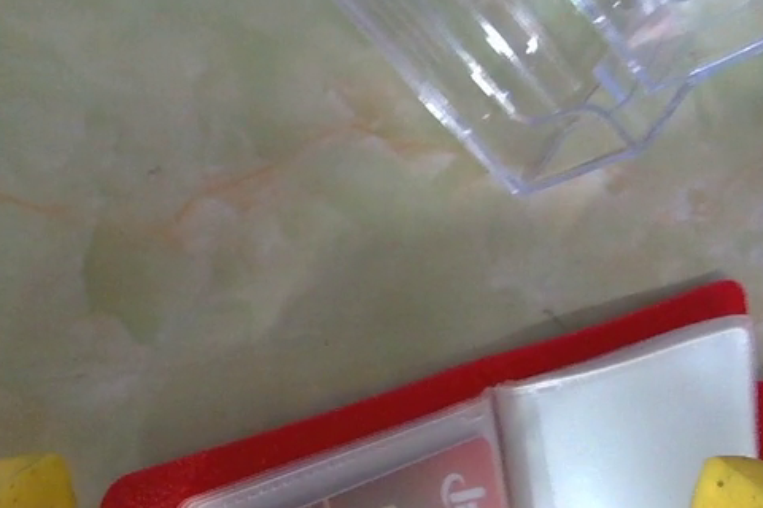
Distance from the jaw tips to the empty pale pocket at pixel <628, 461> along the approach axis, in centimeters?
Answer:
2.5 centimeters.
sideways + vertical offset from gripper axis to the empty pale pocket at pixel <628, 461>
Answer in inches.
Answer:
2.0 inches right, 1.2 inches down.
